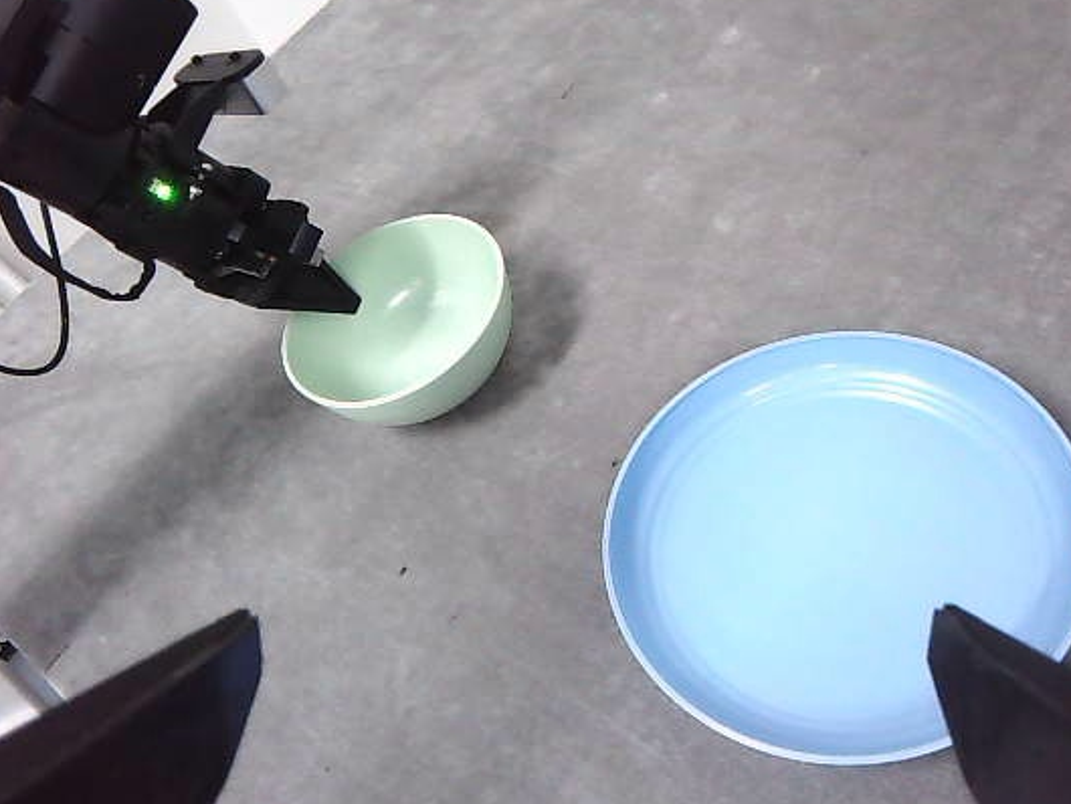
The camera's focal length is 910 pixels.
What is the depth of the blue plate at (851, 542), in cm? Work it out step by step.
True size ~ 20.1 cm
Edges: (659, 686), (1034, 400)
Size in pixels = sqrt((1034 - 659)**2 + (686 - 400)**2) = 472 px
Depth = focal length * true size / size in pixels = 910 * 20.1 / 472 = 38.8 cm
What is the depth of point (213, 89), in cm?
44.4
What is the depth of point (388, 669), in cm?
44.3
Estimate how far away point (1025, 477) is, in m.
0.390
